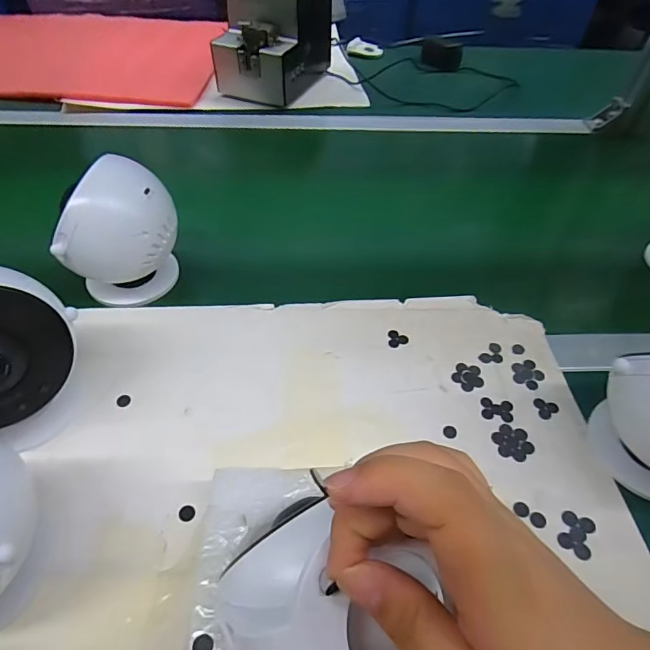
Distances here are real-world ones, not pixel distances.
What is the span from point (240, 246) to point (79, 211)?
2.971ft

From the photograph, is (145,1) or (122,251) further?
(145,1)

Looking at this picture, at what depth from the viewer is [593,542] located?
0.964ft

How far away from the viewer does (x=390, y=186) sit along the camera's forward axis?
117.8cm

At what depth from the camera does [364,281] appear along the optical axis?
4.160 ft

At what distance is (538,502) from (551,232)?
76.6 centimetres

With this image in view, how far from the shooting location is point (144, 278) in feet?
1.437

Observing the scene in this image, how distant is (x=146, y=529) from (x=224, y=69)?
0.665m

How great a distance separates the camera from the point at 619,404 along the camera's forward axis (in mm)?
298

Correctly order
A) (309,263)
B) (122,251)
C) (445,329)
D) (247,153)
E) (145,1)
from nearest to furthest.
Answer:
(122,251), (445,329), (145,1), (247,153), (309,263)

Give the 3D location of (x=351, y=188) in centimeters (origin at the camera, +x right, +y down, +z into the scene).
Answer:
(7.1, -37.0, 120.2)

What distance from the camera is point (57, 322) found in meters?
0.298

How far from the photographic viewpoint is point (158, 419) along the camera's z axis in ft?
1.120

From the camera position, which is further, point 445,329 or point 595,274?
point 595,274

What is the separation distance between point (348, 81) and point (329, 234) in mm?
503

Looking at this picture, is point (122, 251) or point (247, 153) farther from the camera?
point (247, 153)

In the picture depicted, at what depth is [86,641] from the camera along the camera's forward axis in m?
0.250

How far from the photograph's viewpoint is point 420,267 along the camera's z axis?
120.2 cm

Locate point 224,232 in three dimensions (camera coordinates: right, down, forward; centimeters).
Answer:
(-27.6, -25.5, 121.6)

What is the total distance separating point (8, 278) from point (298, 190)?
0.990 metres

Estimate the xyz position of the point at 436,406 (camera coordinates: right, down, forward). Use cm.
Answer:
(8.9, 6.6, 35.6)

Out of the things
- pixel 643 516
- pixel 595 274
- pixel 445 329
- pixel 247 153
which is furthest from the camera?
pixel 247 153

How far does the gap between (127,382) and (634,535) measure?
1.265 feet
